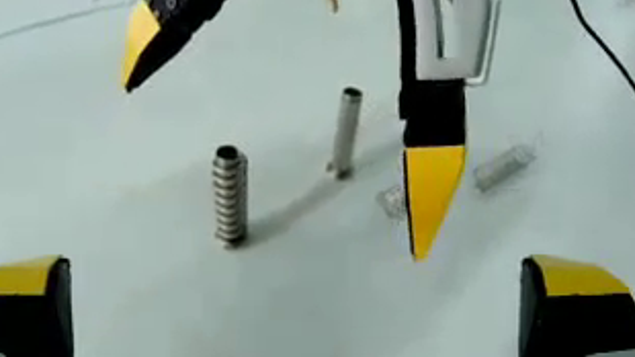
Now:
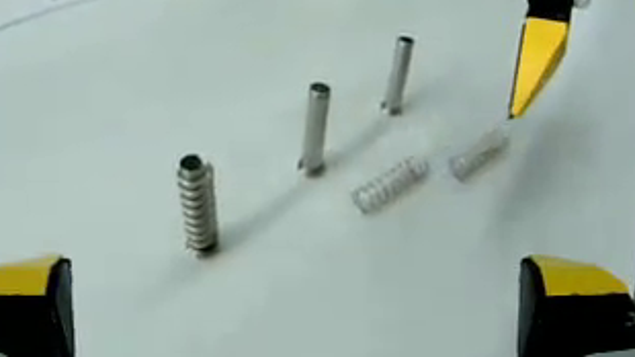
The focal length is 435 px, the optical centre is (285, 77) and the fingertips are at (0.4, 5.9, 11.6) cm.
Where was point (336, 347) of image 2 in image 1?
[356, 342]
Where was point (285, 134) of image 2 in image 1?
[317, 136]
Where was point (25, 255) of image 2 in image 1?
[30, 253]
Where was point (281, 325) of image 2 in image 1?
[303, 317]
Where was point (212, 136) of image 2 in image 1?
[246, 131]
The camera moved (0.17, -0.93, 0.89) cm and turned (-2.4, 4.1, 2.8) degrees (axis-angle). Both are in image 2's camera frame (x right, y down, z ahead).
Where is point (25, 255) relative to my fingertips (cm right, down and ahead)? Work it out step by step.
Same point in image 1: (30, 253)
Lens distortion: too large to triangulate
Estimated depth ≈ 18.0 cm
Right of the camera ≈ -13.3 cm
Down from the camera ≈ 9.1 cm
From the fingertips = (right, down, depth) − fingertips = (-13.3, 9.1, 18.0) − (0.4, 5.9, 11.6) = (-13.7, 3.2, 6.4) cm
Would the fingertips close on that exact spot? no
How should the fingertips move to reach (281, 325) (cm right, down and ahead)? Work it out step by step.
Same point in image 1: (303, 317)
Lens distortion: too large to triangulate
Estimated depth ≈ 16.7 cm
Right of the camera ≈ -0.2 cm
Down from the camera ≈ 10.7 cm
From the fingertips = (right, down, depth) − fingertips = (-0.2, 10.7, 16.7) − (0.4, 5.9, 11.6) = (-0.6, 4.8, 5.1) cm
Would the fingertips close on that exact spot? no
